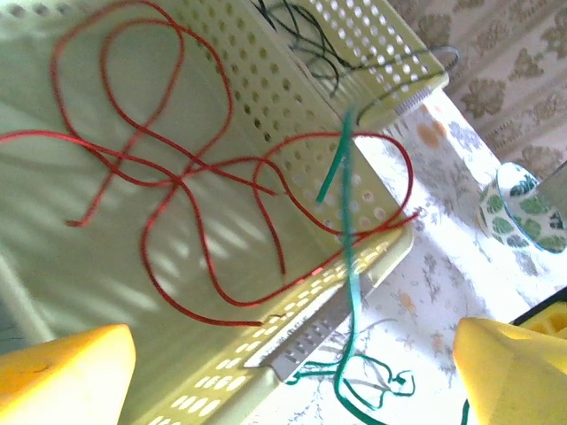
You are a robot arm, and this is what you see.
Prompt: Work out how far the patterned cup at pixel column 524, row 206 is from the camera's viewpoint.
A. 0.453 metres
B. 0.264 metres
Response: A

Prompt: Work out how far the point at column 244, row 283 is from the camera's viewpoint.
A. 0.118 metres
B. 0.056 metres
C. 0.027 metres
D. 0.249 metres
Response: D

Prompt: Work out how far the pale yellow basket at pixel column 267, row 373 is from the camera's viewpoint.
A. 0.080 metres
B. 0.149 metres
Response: B

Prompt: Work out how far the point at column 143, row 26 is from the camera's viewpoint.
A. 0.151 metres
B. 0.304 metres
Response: B

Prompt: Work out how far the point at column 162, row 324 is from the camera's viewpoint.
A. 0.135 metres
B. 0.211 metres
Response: B

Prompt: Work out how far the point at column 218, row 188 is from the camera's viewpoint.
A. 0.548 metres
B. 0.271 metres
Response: B

